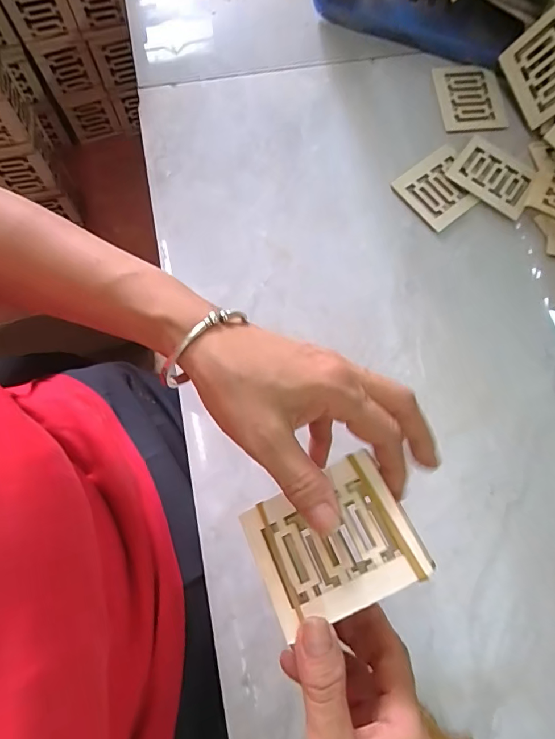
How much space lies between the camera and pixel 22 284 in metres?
0.24

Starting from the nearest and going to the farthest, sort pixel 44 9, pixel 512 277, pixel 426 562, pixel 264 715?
1. pixel 426 562
2. pixel 264 715
3. pixel 512 277
4. pixel 44 9

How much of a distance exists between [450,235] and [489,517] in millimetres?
255

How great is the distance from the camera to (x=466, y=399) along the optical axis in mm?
389

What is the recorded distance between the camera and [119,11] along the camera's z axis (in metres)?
0.54

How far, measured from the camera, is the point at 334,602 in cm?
22.1

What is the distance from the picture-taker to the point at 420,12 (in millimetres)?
472

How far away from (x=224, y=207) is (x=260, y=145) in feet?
0.24

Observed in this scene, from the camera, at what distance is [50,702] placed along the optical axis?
0.18 metres

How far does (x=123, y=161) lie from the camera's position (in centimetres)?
70.4

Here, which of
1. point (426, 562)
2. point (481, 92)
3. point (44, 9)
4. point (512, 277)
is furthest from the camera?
point (44, 9)

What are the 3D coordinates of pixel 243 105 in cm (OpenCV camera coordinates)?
(-3.4, -26.6, 45.1)

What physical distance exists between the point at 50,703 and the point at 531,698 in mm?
336

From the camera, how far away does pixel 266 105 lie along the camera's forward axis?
17.72 inches

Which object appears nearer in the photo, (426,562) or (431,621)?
(426,562)

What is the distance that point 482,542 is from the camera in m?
0.35

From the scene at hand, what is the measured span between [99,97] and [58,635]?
0.69 m

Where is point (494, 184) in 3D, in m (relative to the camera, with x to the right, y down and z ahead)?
(0.210, -0.179, 0.434)

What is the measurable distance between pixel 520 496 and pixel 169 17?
572 millimetres

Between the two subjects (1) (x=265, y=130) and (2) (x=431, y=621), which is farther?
(1) (x=265, y=130)

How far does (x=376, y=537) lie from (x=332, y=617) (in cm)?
4.4

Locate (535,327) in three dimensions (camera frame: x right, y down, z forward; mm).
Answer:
(233, -38, 404)

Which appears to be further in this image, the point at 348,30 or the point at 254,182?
the point at 348,30
